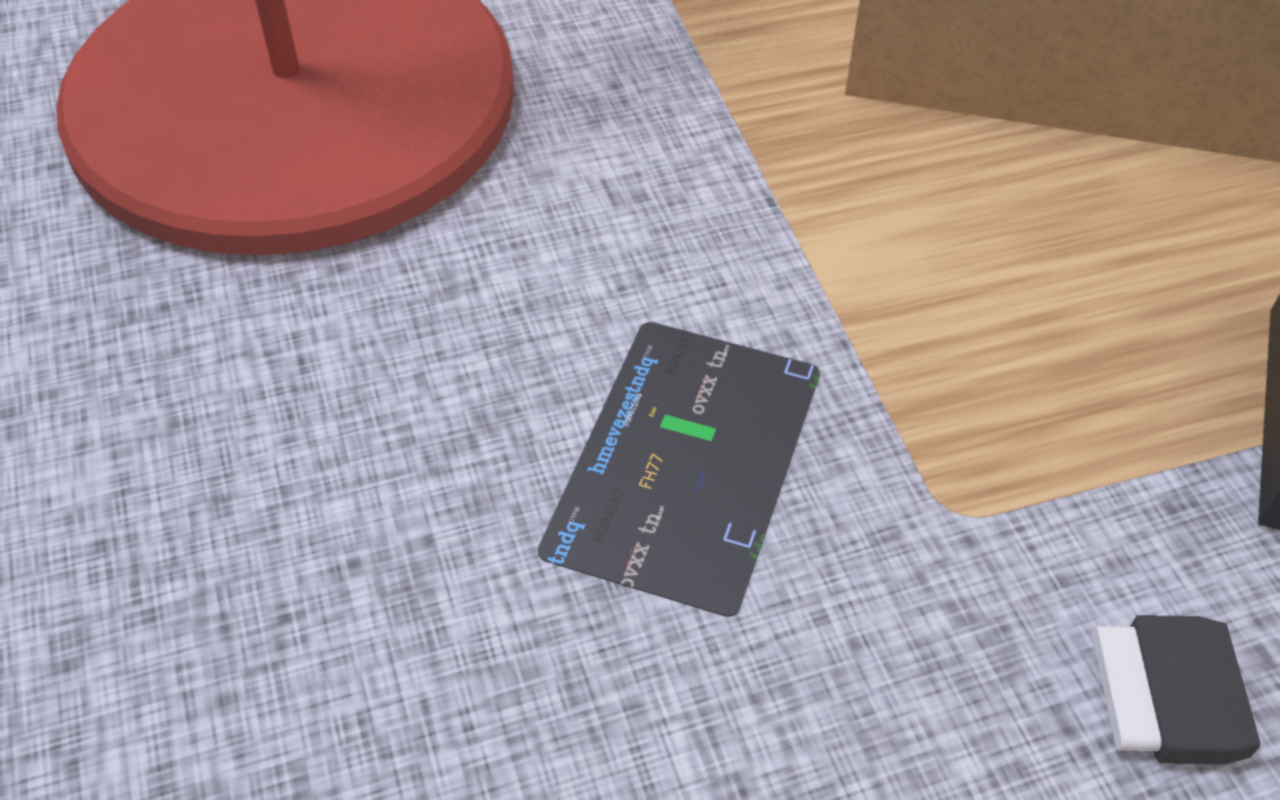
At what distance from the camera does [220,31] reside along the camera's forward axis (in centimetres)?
46.1

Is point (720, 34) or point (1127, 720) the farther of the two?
point (720, 34)

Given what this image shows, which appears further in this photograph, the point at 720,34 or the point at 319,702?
the point at 720,34

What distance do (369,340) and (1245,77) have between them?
0.280m

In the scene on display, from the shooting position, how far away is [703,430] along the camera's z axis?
0.374 m

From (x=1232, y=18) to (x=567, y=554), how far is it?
256 mm

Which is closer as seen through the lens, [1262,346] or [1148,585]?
[1148,585]

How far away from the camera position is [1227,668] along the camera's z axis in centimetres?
32.2

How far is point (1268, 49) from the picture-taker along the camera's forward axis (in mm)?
415

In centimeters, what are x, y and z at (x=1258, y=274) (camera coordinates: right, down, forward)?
(18.7, -3.8, 41.3)

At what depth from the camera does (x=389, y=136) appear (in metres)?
0.429

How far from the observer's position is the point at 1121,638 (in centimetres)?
32.9

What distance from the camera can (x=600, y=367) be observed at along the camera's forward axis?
38.9 centimetres

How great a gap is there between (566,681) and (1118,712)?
129 mm

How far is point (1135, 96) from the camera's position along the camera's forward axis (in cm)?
43.8

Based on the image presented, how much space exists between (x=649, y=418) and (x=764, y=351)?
41 millimetres

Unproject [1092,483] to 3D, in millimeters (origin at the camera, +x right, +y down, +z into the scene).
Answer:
(121, 22, 365)

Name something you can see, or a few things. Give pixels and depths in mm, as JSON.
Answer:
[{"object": "plug", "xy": [1176, 690], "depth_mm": 318}]
